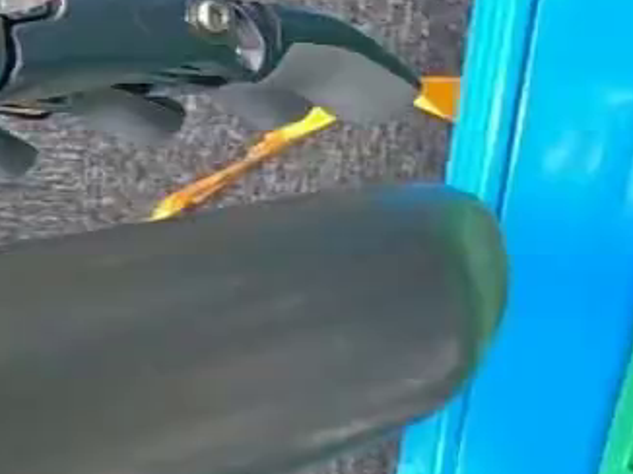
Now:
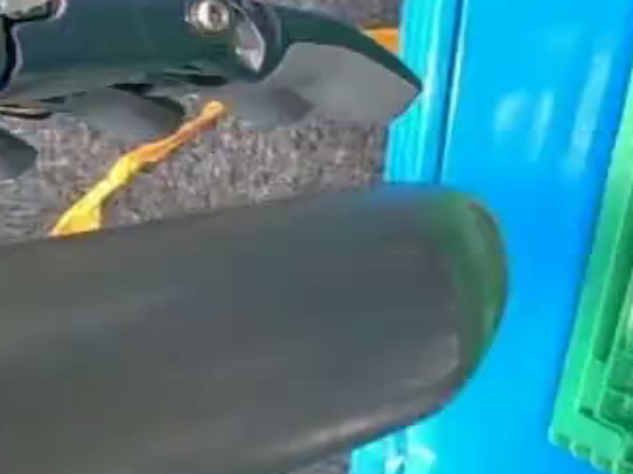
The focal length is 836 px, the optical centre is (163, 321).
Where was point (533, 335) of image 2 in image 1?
[580, 389]
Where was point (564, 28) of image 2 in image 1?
[622, 87]
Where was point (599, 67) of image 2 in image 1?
out of view
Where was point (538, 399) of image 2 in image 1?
[584, 453]
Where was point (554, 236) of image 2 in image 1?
[605, 291]
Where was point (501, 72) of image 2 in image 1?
[559, 129]
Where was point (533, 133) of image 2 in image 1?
[588, 189]
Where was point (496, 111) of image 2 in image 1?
[552, 167]
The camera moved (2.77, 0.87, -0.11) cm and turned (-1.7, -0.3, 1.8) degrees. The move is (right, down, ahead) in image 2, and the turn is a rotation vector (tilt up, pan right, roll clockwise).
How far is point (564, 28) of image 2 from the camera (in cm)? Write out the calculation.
Same point in image 1: (622, 87)
Lens distortion: small
With the camera's turn undone = (622, 87) rotated by (1.7, 0.3, -1.8) degrees = (624, 45)
Shift in x = 624 - 564 = 60 px
Pixels from centre = 624 - 163 = 461 px
Depth = (focal length · move right - pixels from centre · move ahead) / shift = (836 · 2.77 - 461 · (-0.11)) / 60 = (2315.72 - (-50.71)) / 60 = 2366.43 / 60 = 39.4 cm
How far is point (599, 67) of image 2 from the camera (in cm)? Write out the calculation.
Same point in image 1: out of view, so can't triangulate
Estimated depth ≈ 39.7 cm
